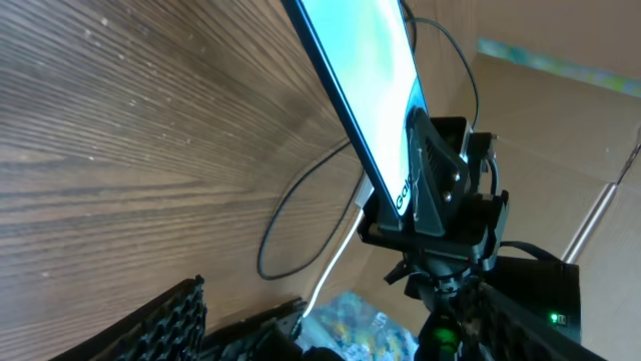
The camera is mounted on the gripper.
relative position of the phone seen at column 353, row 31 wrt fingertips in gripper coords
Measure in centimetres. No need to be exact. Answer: right 1 cm, then up 7 cm, then forward 8 cm
